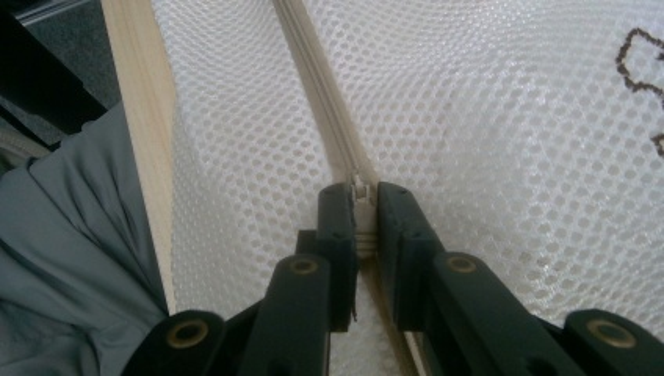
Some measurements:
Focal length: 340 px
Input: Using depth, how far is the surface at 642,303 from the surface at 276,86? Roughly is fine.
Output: Measured point to point, the surface at 642,303 and the surface at 276,86 are 14 cm apart.
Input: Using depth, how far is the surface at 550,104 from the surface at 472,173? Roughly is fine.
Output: Measured point to point, the surface at 550,104 and the surface at 472,173 are 3 cm apart.
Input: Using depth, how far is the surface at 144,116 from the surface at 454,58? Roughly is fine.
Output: Measured point to point, the surface at 144,116 and the surface at 454,58 are 14 cm apart.
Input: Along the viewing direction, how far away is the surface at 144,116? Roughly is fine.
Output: From the viewpoint of this photo, the surface at 144,116 is 16 cm away.
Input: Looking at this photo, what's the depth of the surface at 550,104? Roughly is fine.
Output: The distance between the camera and the surface at 550,104 comes out to 11 cm.
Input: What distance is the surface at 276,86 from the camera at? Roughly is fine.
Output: From the viewpoint of this photo, the surface at 276,86 is 14 cm away.
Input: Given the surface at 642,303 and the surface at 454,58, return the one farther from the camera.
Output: Between the surface at 454,58 and the surface at 642,303, the one that lies farther from the camera is the surface at 454,58.
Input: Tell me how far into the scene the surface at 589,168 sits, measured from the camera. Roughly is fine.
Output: From the viewpoint of this photo, the surface at 589,168 is 11 cm away.
